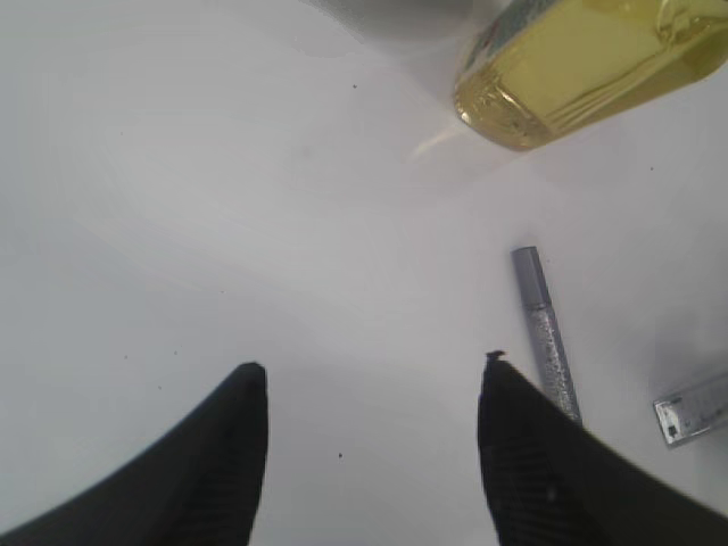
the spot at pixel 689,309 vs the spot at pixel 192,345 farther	the spot at pixel 689,309
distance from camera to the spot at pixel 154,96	26 centimetres
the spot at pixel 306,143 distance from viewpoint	28 centimetres
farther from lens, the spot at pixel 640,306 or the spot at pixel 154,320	the spot at pixel 640,306
